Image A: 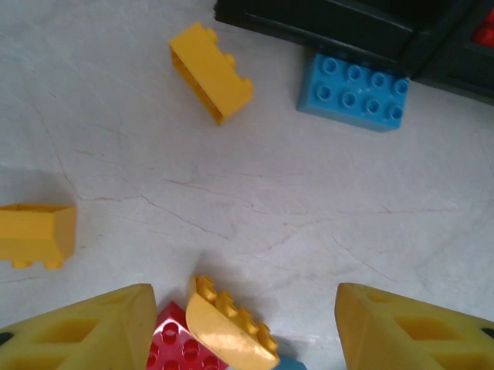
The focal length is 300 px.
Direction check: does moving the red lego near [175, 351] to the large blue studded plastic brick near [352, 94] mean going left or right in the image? right
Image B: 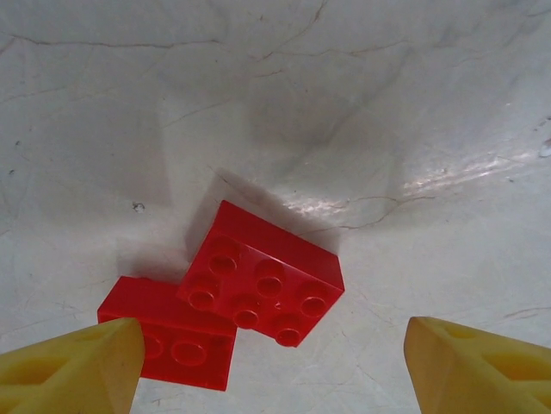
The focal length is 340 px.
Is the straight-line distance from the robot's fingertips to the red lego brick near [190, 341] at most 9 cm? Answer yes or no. Yes.
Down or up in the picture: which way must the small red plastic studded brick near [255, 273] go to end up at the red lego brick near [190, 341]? down
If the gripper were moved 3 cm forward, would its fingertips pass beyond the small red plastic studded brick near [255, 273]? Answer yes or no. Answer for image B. Yes.
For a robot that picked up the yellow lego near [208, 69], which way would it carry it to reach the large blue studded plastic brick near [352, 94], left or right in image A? right
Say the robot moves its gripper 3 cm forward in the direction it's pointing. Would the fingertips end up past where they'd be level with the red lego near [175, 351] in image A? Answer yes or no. No.
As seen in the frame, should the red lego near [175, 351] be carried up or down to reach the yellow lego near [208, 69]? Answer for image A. up
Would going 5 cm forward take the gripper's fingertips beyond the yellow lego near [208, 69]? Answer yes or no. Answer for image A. No.
